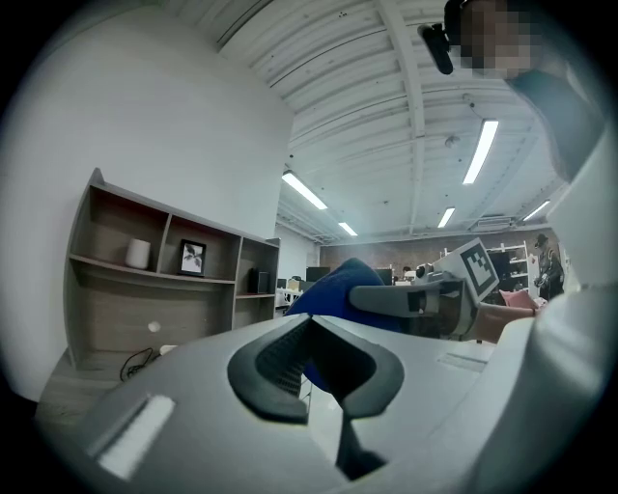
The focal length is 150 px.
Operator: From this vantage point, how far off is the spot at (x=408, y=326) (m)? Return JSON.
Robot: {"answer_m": 0.14}
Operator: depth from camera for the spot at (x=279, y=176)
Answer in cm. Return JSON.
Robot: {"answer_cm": 114}
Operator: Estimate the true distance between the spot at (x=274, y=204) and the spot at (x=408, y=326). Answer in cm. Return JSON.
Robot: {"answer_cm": 108}
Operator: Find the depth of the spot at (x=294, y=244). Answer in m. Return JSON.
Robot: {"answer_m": 5.11}
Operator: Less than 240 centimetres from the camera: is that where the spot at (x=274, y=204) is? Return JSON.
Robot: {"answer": true}
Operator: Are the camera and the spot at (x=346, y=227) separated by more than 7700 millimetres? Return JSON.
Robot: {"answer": false}
